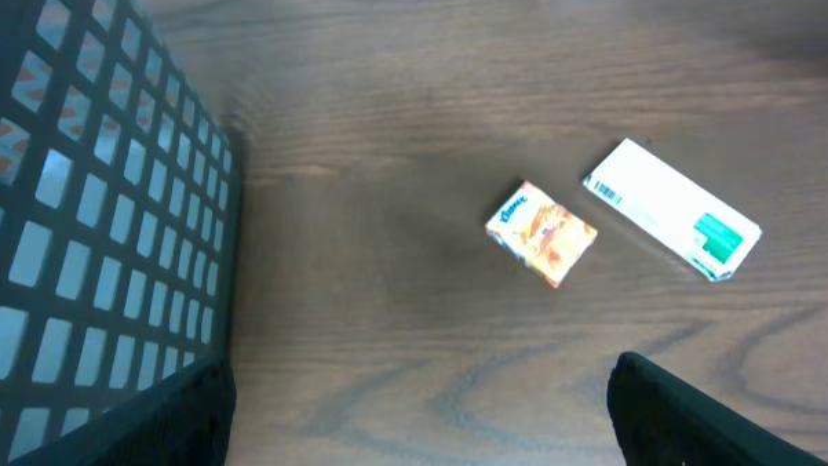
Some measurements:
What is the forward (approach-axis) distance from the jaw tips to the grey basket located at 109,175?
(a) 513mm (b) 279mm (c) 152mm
c
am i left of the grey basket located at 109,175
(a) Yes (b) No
b
